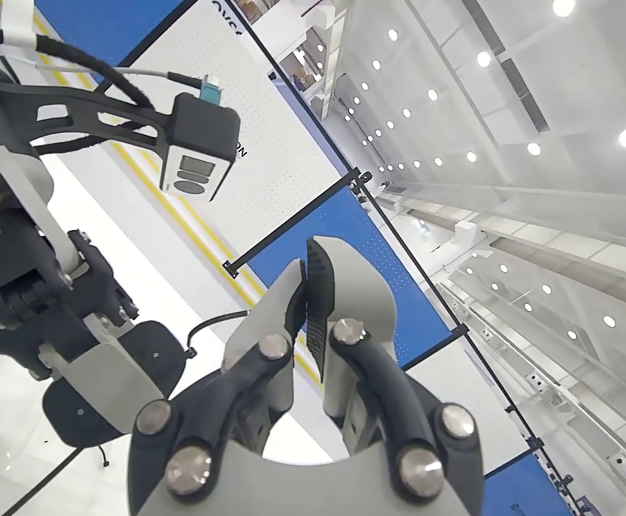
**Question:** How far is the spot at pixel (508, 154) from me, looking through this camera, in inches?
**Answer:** about 200.1 inches

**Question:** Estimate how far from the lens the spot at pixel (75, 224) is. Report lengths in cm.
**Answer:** about 47.0 centimeters

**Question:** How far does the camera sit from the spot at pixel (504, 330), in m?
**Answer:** about 6.236 meters

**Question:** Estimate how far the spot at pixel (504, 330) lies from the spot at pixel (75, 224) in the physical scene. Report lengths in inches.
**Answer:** about 284.0 inches

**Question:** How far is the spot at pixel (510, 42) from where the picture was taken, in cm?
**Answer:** about 386.7 centimeters

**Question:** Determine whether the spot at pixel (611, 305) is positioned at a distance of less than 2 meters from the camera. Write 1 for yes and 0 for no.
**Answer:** 0

